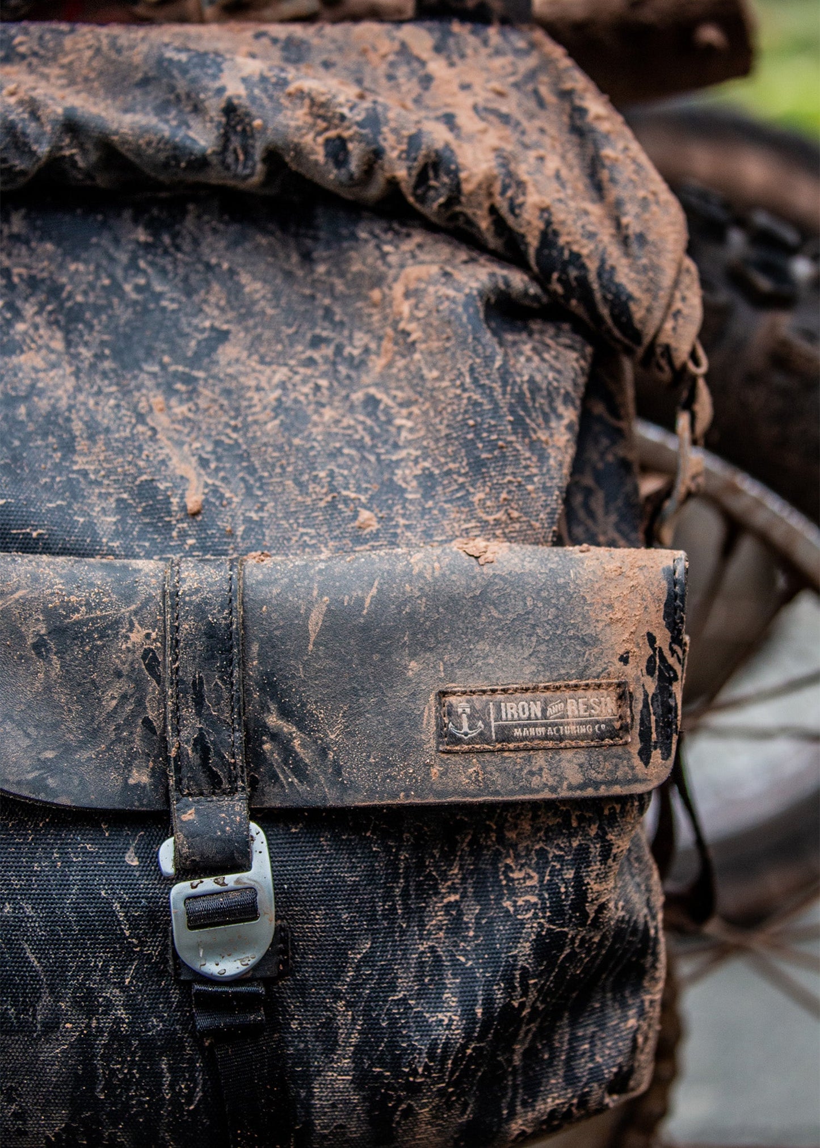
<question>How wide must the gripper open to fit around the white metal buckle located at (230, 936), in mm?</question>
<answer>33 mm</answer>
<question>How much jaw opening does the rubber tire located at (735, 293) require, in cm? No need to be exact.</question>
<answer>10 cm</answer>
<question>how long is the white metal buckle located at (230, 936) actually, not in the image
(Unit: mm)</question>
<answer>51 mm</answer>
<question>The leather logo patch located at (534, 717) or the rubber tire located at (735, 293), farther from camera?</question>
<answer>The rubber tire</answer>
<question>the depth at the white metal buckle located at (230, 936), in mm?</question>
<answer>487 mm</answer>
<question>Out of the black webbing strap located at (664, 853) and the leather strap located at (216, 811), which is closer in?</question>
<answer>The leather strap</answer>
